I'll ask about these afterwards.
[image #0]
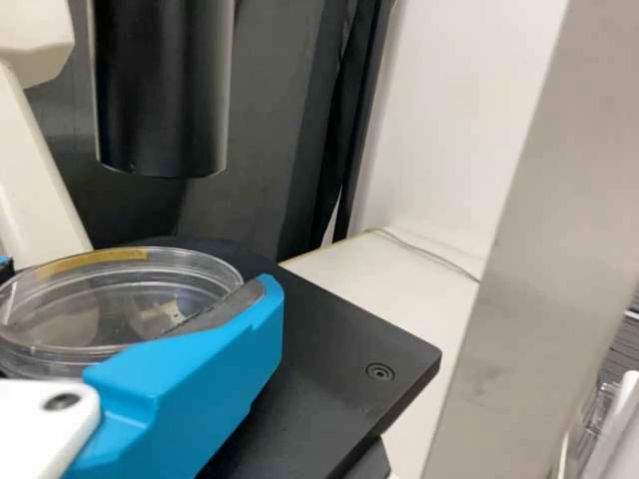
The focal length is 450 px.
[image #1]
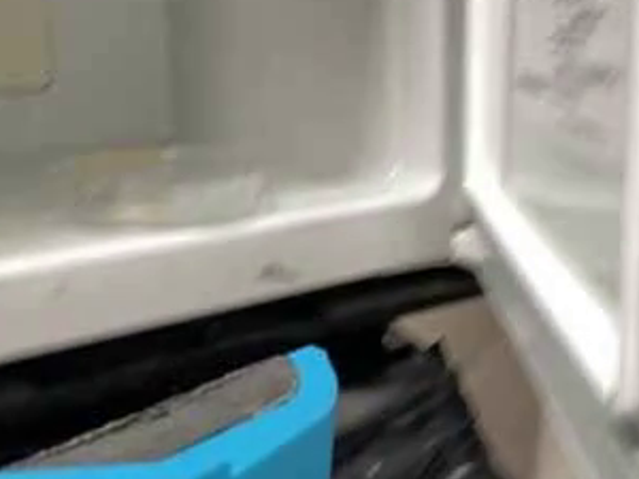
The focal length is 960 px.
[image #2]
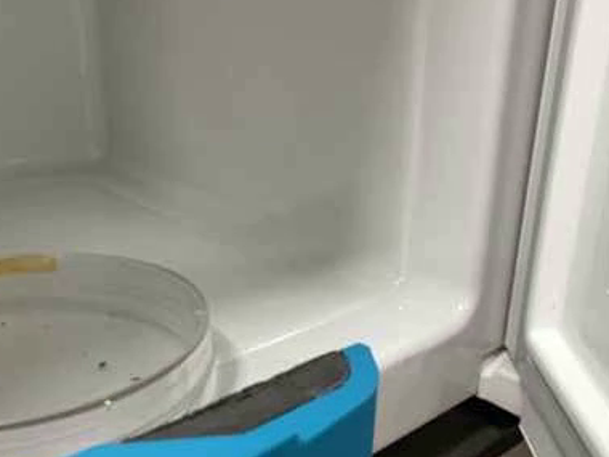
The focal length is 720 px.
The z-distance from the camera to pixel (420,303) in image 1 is forty-five centimetres.
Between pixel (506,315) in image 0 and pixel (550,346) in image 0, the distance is one centimetre.
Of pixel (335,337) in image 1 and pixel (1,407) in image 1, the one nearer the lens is pixel (1,407) in image 1.
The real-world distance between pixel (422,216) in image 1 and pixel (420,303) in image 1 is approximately four centimetres.
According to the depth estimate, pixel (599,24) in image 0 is seven centimetres from the camera.
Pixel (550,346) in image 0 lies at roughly nine centimetres from the camera.
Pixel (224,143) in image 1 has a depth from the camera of fifty-eight centimetres.
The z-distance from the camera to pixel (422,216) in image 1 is forty-five centimetres.
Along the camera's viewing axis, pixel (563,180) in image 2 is twenty-two centimetres out.
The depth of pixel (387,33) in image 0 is seventy-seven centimetres.
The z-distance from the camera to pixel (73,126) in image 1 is sixty-one centimetres.
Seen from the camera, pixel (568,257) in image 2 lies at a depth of twenty-two centimetres.
